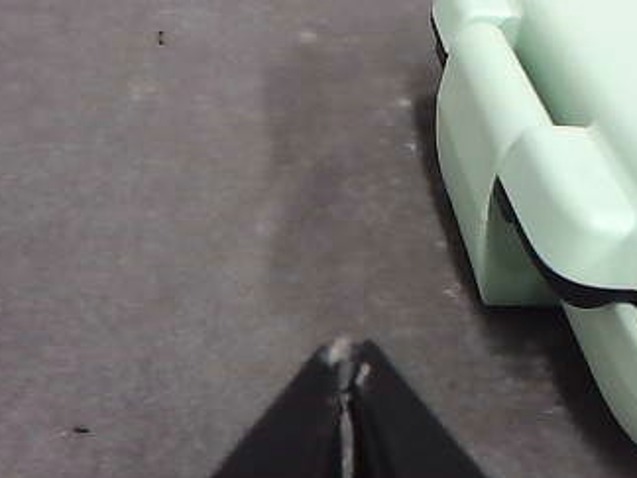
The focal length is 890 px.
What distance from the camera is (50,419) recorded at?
0.257 metres

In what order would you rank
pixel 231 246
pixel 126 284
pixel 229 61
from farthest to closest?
pixel 229 61
pixel 231 246
pixel 126 284

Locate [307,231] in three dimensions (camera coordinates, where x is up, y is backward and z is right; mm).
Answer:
(3, -333, -4)

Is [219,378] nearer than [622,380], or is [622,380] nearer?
[622,380]

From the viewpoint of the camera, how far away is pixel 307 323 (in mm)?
295

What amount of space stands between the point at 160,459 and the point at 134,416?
1.7 centimetres

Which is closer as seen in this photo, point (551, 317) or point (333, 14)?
point (551, 317)

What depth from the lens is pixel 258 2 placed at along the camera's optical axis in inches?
19.18

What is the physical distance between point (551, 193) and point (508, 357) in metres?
0.075

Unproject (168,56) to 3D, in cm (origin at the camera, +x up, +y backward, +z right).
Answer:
(8.9, -43.0, -7.3)

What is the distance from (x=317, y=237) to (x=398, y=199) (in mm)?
41

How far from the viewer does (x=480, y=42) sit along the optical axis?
0.311 metres

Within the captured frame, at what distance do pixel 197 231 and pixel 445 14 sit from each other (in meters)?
0.127

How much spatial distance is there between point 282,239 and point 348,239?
2.5 centimetres

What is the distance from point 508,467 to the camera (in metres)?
0.257

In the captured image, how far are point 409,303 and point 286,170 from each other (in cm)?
8.7

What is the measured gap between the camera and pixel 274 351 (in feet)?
0.933

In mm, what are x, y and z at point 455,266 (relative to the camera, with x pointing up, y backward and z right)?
(-10, -324, 49)

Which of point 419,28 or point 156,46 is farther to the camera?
point 419,28

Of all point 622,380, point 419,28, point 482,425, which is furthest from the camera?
point 419,28

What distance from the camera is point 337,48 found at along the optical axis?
453mm

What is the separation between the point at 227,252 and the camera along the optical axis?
12.58 inches

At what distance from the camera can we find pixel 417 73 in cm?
43.9
